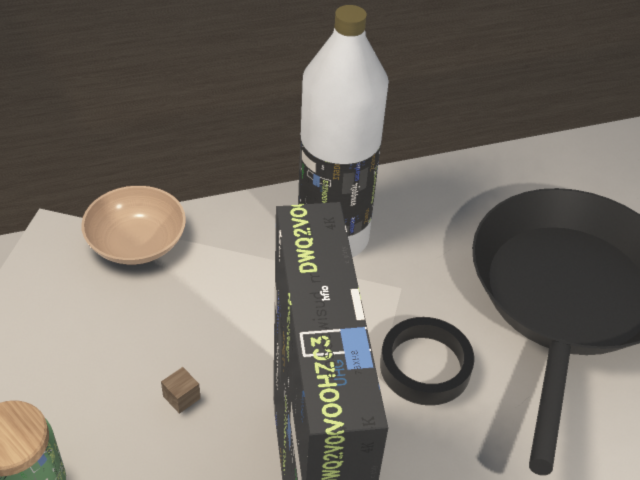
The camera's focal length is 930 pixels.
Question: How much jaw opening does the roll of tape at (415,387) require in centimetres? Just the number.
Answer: 9.6

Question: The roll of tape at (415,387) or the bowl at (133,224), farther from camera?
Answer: bowl

